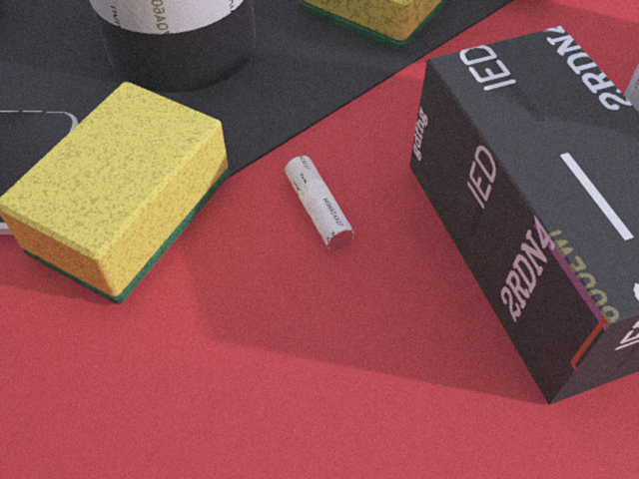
| the battery at [319, 203] z distance from camera | 31.3 cm |
| lens-to-box at [540, 200] distance | 24.2 cm |
| depth at the sponge at [118, 191] | 28.2 cm |
| estimated depth of pixel [166, 405] | 27.1 cm |
| the box at [540, 200]–the battery at [319, 203] distance | 10.8 cm |
| distance from the sponge at [118, 191] to pixel [583, 273] | 18.6 cm |
| pixel [113, 150] range from camera | 29.6 cm |
| pixel [583, 273] distance to camera | 22.3 cm |
